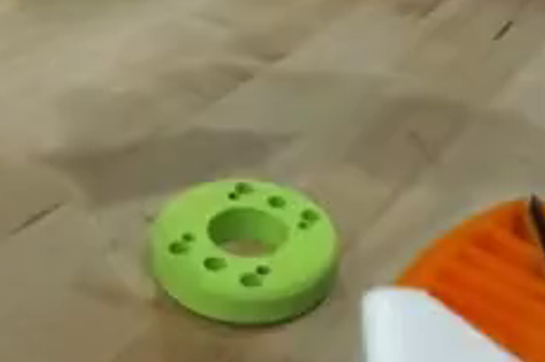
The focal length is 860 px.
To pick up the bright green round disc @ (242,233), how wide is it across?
about 8.4cm

